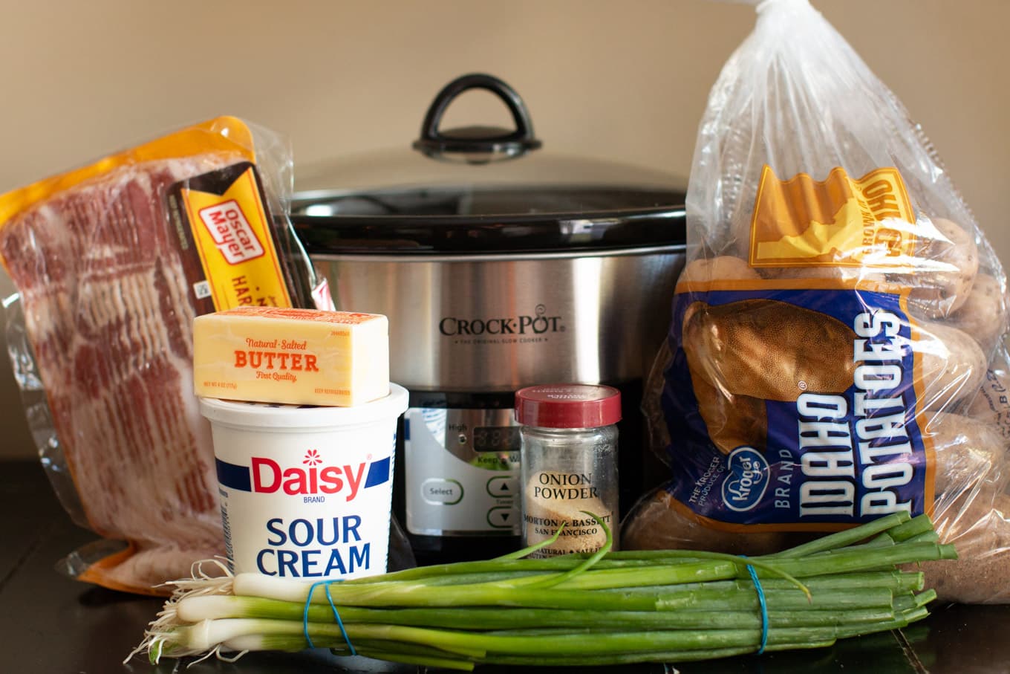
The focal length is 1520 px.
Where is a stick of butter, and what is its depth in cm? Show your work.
Location: (290, 357)
Edge pixels: (193, 353), (387, 359)
Apparent size = √((387 − 193)² + (359 − 353)²) = 194 px
Physical size ≈ 10.7 cm
Depth = focal length × physical size ÷ apparent size = 1520 × 10.7 ÷ 194 = 83.8 cm
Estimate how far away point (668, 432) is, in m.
0.952
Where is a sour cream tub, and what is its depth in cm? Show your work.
Location: (305, 485)
Edge pixels: (200, 410), (388, 527)
Apparent size = √((388 − 200)² + (527 − 410)²) = 221 px
Physical size ≈ 12.3 cm
Depth = focal length × physical size ÷ apparent size = 1520 × 12.3 ÷ 221 = 84.6 cm
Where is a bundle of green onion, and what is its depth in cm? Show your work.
Location: (567, 604)
Edge pixels: (149, 629), (956, 556)
Apparent size = √((956 − 149)² + (629 − 556)²) = 810 px
Physical size ≈ 43.6 cm
Depth = focal length × physical size ÷ apparent size = 1520 × 43.6 ÷ 810 = 81.8 cm
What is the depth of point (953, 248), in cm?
89.6
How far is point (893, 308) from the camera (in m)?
0.876
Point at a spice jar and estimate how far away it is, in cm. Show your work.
Location: (567, 465)
Edge pixels: (567, 384), (567, 552)
Apparent size = 552 − 384 = 168 px
Physical size ≈ 9.9 cm
Depth = focal length × physical size ÷ apparent size = 1520 × 9.9 ÷ 168 = 89.6 cm
